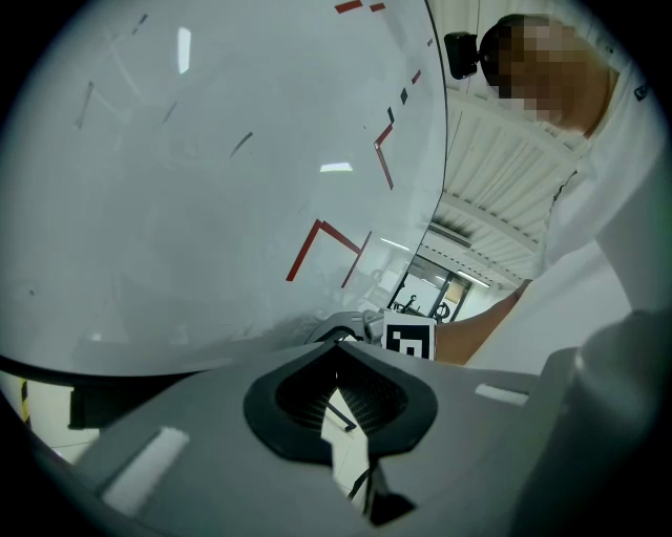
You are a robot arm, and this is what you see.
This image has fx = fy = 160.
closest to lens, the surface at 421,142 or the surface at 411,342: The surface at 411,342.
the surface at 279,178 observed depth: 0.12 meters.
farthest of the surface at 422,214 and the surface at 324,128: The surface at 422,214.
the surface at 255,239 distance from lens: 0.13 meters.
the surface at 437,224 depth estimate: 2.83 meters.
